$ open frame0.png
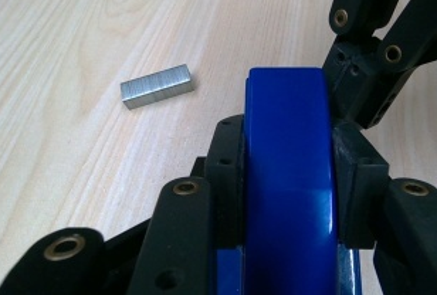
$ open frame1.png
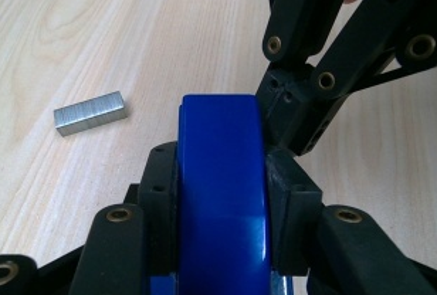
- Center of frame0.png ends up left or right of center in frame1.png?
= left
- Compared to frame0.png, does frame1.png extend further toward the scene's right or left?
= right
